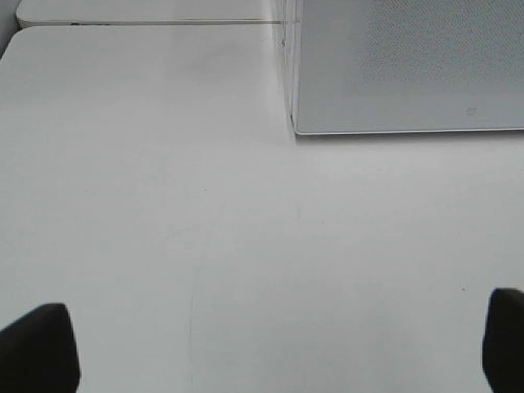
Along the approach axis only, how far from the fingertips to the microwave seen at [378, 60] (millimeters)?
~397 millimeters
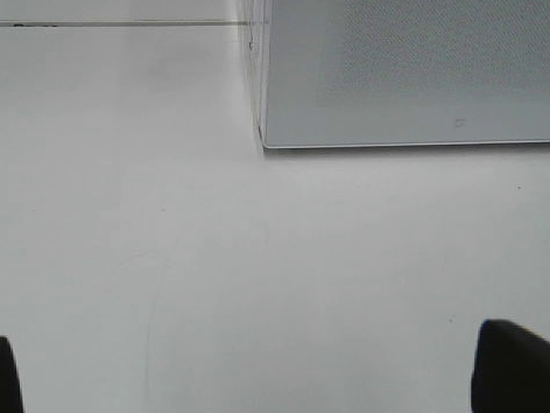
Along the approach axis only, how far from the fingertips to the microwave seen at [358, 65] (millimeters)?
~397 millimeters
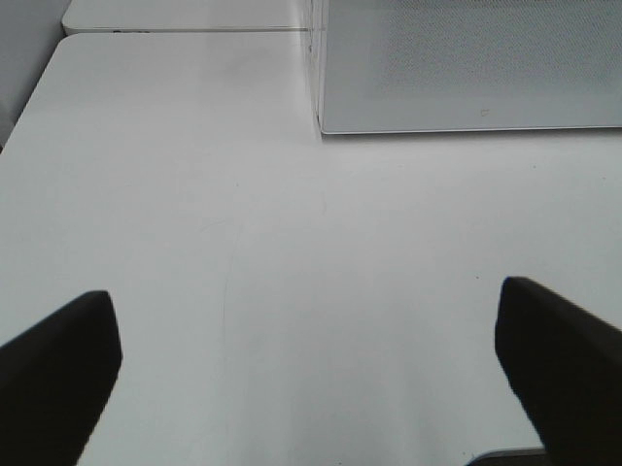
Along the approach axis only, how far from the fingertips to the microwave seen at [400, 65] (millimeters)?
~386 millimeters
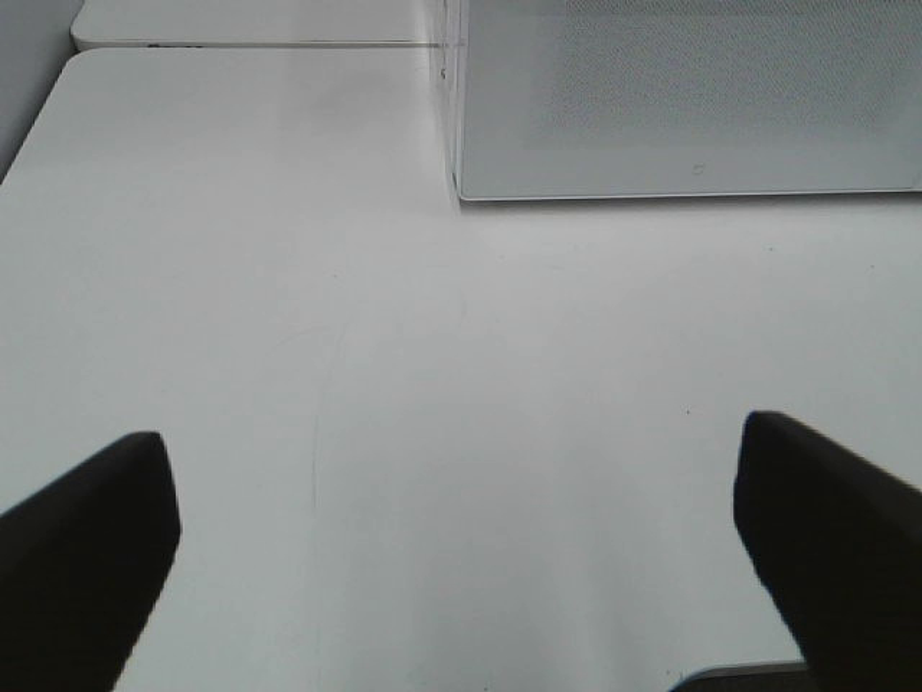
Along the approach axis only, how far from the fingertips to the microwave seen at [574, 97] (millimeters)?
~387 millimeters
